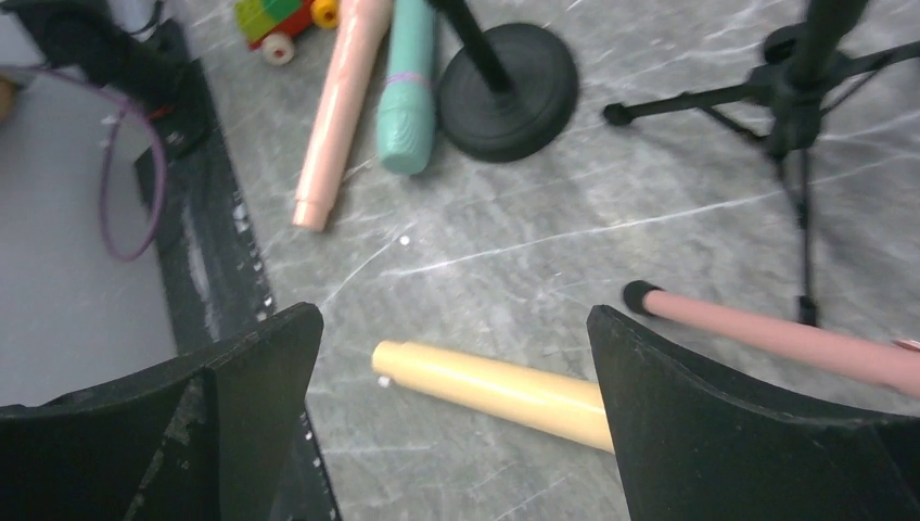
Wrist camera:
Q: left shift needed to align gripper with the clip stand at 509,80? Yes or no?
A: No
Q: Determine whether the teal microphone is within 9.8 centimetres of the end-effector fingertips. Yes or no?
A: No
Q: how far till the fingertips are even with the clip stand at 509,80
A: 23.3 centimetres
